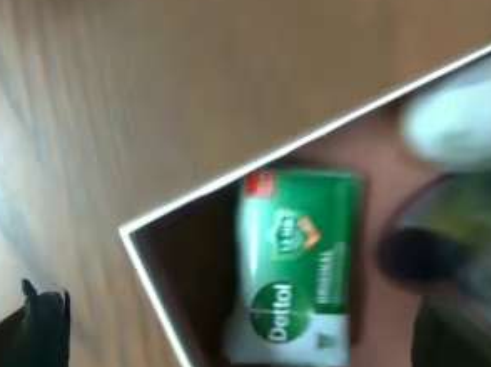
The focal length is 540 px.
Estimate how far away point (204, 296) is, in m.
0.261
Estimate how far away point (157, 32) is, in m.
0.267
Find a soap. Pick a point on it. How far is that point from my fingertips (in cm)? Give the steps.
Where the fingertips would meet: pixel (237, 338), depth ≈ 9.5 cm
Soap: pixel (293, 266), depth ≈ 23.4 cm
Forward = object depth - fingertip depth = 23.4 - 9.5 = 13.9 cm
Right of the fingertips ≈ 2.4 cm
Down from the fingertips ≈ 2.0 cm
Total distance = √(forward² + right² + down²) = √(13.9² + 2.4² + 2.0²) = 14.2 cm
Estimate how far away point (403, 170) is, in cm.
27.6
